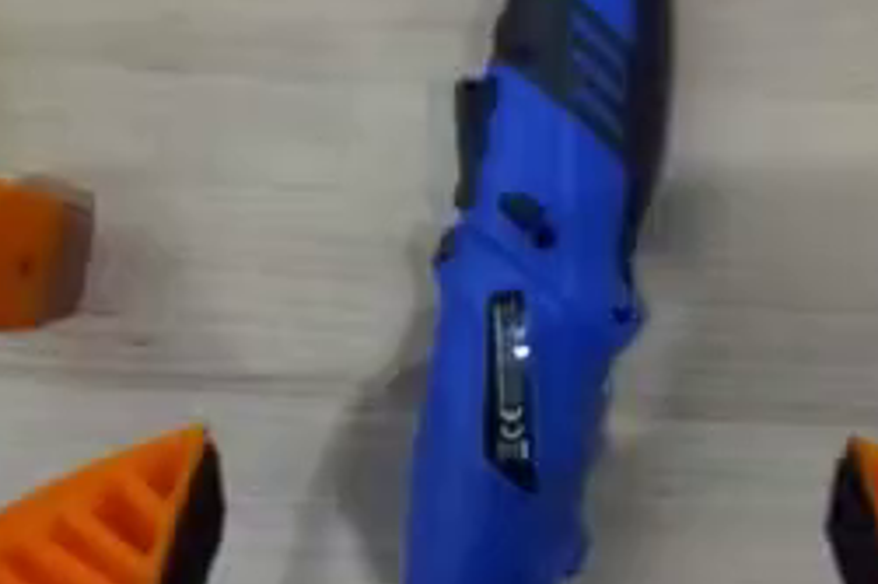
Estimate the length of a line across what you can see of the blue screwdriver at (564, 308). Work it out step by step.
Physical size ≈ 5.4 cm
Edges: (438, 293), (642, 318)
Apparent size = √((642 − 438)² + (318 − 293)²) = 206 px
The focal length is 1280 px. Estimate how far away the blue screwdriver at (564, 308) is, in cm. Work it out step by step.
Distance = focal length × physical size / apparent size = 1280 × 5.4 / 206 = 33.6 cm
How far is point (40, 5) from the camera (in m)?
0.363
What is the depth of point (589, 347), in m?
0.329
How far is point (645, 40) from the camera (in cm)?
32.7
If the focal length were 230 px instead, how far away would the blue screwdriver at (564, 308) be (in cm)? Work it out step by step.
Distance = focal length × physical size / apparent size = 230 × 5.4 / 206 = 6.0 cm
